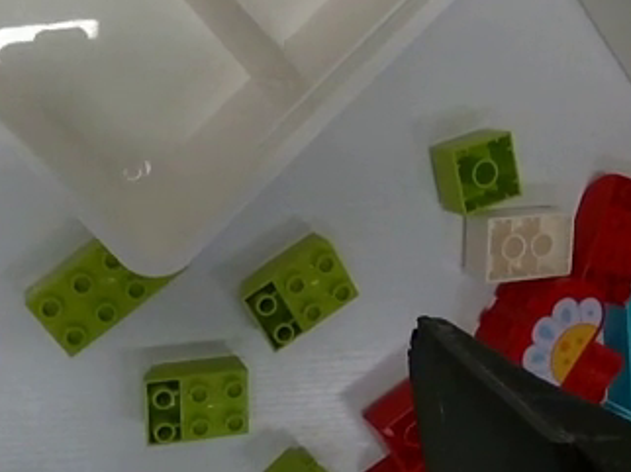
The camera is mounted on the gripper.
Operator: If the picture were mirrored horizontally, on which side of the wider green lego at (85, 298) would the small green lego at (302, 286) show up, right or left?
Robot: left
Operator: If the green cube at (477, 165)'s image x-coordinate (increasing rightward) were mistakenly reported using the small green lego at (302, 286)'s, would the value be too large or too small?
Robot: too small
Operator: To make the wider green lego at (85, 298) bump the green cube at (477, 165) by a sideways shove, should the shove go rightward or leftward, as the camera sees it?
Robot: rightward
